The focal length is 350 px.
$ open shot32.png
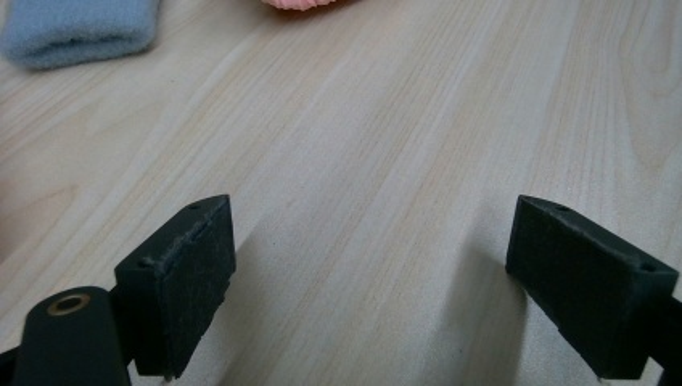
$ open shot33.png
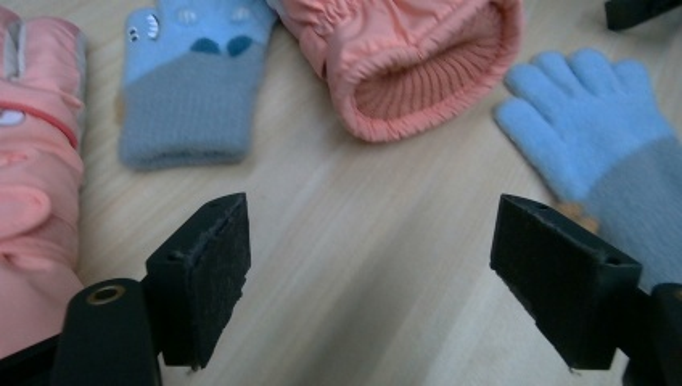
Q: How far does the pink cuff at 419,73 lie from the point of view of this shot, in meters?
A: 0.150 m
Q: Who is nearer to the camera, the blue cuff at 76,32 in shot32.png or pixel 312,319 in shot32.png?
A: pixel 312,319 in shot32.png
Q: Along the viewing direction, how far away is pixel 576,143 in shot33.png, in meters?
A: 0.165 m
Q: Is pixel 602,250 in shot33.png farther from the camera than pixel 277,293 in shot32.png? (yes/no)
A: no
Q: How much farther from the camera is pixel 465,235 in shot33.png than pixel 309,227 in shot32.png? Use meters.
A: 0.043 m
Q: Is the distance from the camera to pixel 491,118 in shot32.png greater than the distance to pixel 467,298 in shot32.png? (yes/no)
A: yes
